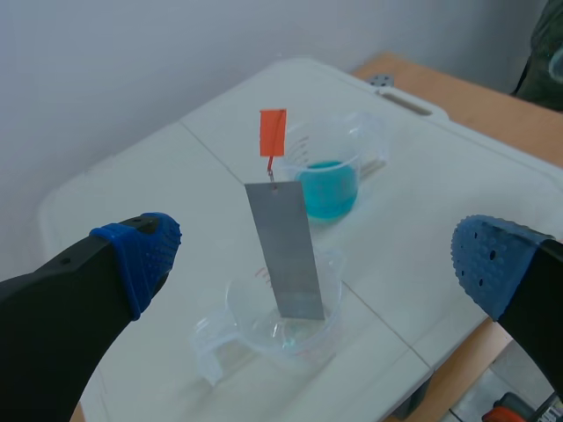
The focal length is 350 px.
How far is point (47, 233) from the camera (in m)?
0.493
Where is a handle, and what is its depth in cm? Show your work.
Position in the image: (215, 330)
Edge pixels: (199, 373), (225, 309)
Apparent span = √((225 - 199)² + (373 - 309)²) = 69 px
Physical span ≈ 6.6 cm
Distance = focal length · physical span / apparent span = 350 · 6.6 / 69 = 33.5 cm
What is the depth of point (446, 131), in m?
0.459
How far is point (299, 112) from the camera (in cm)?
54.9
